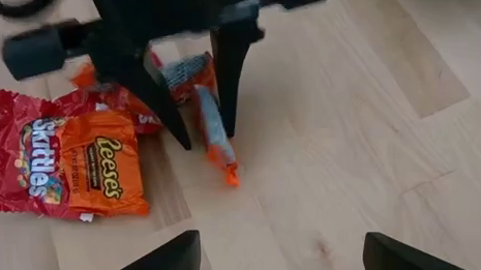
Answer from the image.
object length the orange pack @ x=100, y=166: 7.0 cm.
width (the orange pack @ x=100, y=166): 4.8 cm.
